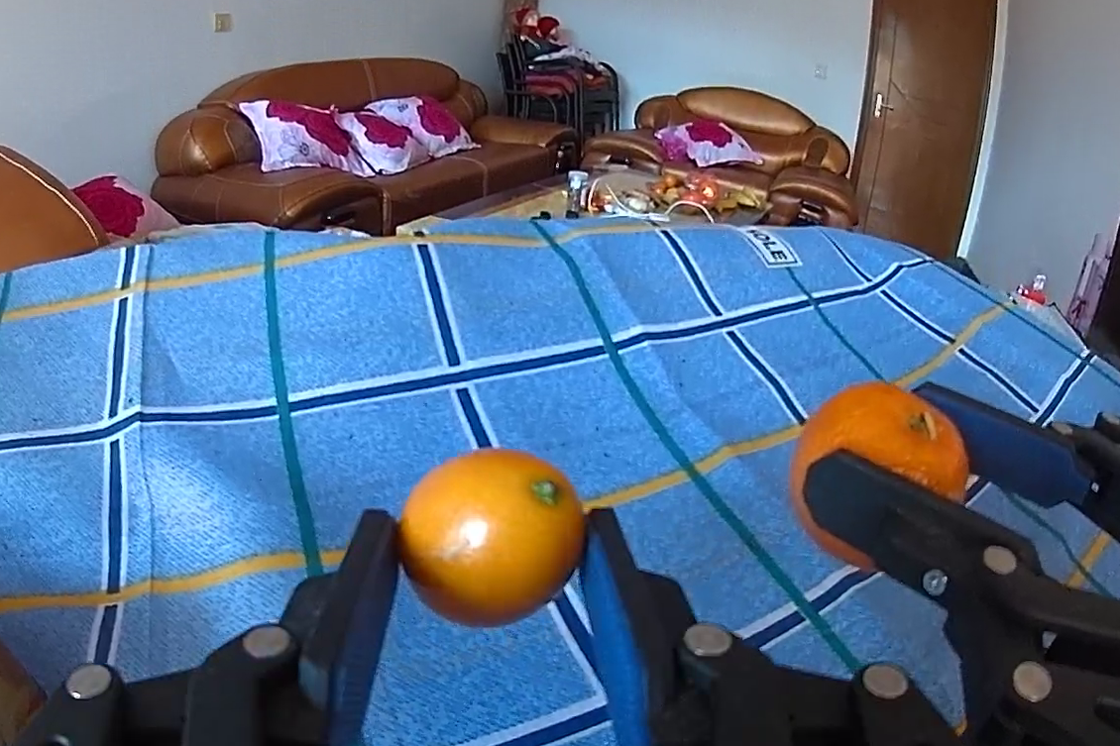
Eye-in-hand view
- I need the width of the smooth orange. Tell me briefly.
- 1.4 inches or so.
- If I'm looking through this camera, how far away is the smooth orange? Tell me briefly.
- Roughly 4.0 inches from the viewpoint.
